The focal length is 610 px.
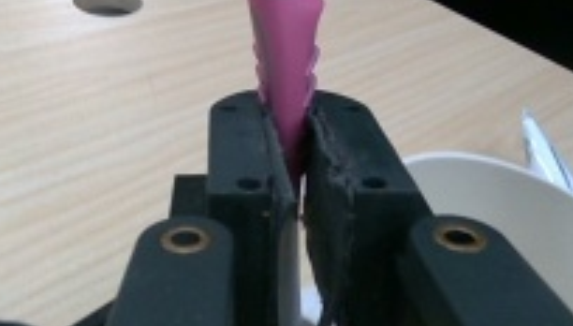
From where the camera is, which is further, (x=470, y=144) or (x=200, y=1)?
(x=200, y=1)

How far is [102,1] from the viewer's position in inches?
17.36

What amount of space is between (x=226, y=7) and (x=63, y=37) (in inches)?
5.09

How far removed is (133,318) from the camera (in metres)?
0.06

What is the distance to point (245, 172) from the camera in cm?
8.3

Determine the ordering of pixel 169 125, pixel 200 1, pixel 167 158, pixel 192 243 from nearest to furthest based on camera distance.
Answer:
pixel 192 243, pixel 167 158, pixel 169 125, pixel 200 1

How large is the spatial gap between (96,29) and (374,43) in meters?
0.20

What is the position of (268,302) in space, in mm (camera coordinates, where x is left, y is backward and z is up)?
(3, -83, -18)

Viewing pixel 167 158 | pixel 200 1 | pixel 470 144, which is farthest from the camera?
pixel 200 1

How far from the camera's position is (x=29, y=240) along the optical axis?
250mm

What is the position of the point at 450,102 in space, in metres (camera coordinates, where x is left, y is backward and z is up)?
(-0.106, -0.406, 0.040)

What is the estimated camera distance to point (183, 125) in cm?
33.0

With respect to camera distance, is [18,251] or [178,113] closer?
[18,251]

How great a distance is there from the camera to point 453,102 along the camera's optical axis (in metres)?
0.41

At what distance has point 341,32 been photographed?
0.46m

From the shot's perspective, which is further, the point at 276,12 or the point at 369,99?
the point at 369,99

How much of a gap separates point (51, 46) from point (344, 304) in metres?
0.33

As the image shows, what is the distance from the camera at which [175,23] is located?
41.7 centimetres

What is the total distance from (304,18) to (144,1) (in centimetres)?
37.0

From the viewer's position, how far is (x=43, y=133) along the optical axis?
301mm

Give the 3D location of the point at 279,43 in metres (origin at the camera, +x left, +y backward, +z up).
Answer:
(0.001, -0.094, 0.019)

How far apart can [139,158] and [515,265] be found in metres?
0.25

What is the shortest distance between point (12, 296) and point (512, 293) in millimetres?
211
